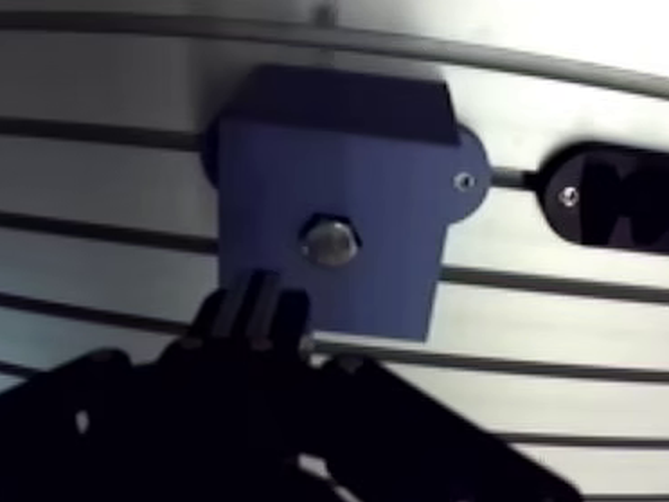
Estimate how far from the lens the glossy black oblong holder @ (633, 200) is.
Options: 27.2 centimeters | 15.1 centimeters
27.2 centimeters

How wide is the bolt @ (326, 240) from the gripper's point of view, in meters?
0.018 meters

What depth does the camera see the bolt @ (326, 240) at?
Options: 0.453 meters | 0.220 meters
0.220 meters

